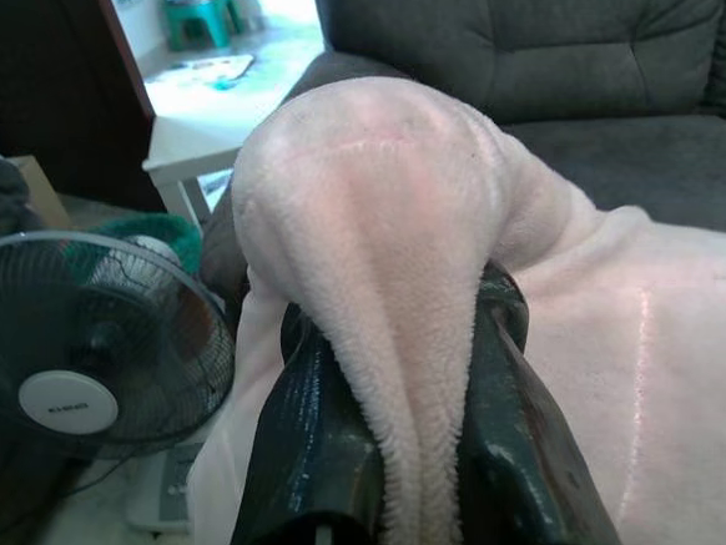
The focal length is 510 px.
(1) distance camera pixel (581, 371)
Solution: 10.8 centimeters.
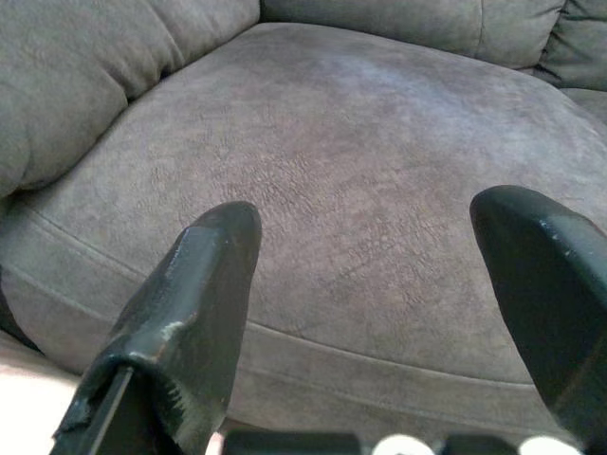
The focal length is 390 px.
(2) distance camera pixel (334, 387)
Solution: 25.7 centimeters.
